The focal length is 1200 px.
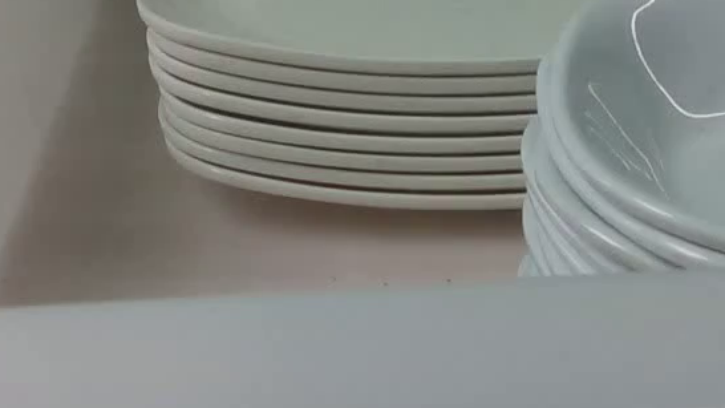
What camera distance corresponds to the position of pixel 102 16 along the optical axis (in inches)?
21.82

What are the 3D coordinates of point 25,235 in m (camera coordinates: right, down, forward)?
(-0.116, 0.011, 0.422)

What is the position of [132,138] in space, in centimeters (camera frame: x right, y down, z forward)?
(-9.1, -2.6, 47.7)

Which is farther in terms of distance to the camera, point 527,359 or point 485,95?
point 485,95

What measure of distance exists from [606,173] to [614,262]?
0.75 inches

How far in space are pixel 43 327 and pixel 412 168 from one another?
23.9 centimetres

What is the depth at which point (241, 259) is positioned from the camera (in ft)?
1.343

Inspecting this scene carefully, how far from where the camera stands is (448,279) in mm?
399

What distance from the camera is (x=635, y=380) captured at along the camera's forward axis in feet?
0.479

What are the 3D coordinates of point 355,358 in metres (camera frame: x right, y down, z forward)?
(-0.001, 0.019, 0.151)

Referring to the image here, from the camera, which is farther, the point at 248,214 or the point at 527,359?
the point at 248,214

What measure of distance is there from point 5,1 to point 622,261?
0.918 ft

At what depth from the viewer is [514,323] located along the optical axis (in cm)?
15.4

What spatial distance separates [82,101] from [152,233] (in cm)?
9.9

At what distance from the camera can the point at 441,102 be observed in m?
0.375

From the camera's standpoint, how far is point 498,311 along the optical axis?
0.512 ft

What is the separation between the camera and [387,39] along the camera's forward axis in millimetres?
420

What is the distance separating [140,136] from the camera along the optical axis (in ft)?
1.570

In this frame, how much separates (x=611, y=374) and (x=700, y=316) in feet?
0.053

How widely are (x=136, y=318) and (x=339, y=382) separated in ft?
0.097
